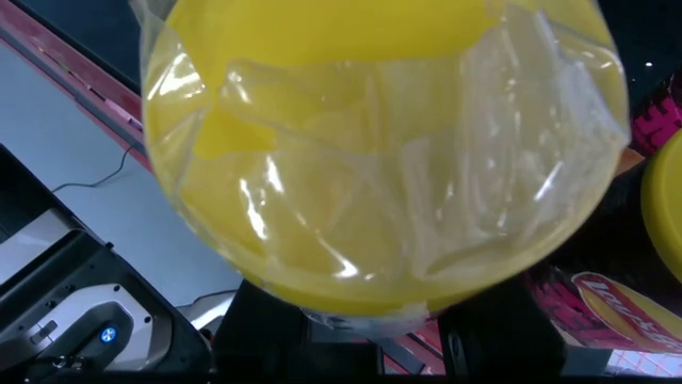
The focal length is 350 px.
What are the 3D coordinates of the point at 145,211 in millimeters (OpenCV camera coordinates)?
(-729, 63, 1314)

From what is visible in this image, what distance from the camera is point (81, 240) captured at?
45.4cm

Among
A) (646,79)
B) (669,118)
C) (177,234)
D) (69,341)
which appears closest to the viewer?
(669,118)

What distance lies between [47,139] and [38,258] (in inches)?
53.98

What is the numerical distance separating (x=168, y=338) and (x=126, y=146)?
4.111ft

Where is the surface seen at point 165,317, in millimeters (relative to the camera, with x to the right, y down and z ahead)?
(-212, 150, 428)

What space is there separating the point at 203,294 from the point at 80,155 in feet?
2.710

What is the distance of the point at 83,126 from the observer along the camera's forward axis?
1479mm

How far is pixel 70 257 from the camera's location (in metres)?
0.443

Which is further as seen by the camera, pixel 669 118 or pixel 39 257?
pixel 39 257

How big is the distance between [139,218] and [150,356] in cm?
106.0

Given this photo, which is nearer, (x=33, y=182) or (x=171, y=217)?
(x=33, y=182)

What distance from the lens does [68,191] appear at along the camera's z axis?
138.5 centimetres

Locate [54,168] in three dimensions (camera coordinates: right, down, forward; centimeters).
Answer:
(-115.3, -11.2, 141.2)

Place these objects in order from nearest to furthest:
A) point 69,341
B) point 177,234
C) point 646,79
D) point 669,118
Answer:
point 669,118, point 646,79, point 69,341, point 177,234

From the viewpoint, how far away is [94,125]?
1477 mm

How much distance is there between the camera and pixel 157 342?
408mm

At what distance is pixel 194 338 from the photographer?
422mm

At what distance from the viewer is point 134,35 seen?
43.4 centimetres

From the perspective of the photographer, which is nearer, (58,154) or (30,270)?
(30,270)

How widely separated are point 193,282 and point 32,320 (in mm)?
819

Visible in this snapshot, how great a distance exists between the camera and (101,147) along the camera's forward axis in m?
1.435

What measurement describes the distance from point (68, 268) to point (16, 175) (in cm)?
16.8
